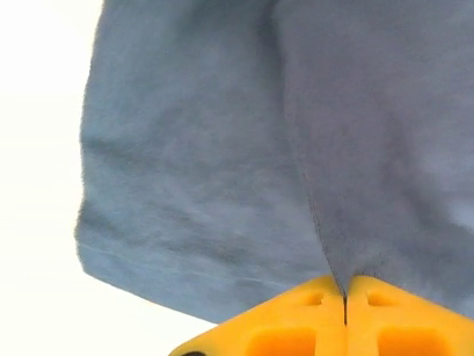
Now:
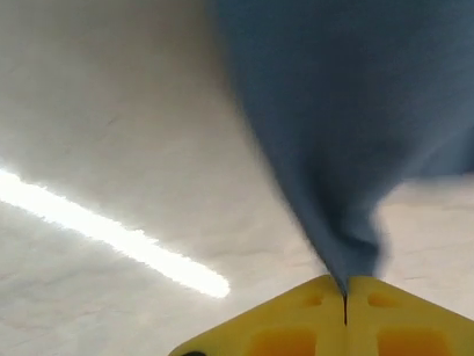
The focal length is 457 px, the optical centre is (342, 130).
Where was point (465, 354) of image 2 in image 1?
on the gripper
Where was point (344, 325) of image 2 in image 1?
on the gripper
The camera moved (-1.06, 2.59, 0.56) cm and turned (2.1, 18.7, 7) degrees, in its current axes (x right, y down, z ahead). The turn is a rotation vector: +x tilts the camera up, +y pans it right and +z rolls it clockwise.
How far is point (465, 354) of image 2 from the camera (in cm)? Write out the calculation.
Same point in image 1: it moves with the camera, so can't triangulate
Estimated depth ≈ 6.2 cm
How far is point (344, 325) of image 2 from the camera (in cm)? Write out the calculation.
Same point in image 1: it moves with the camera, so can't triangulate
Estimated depth ≈ 7.0 cm
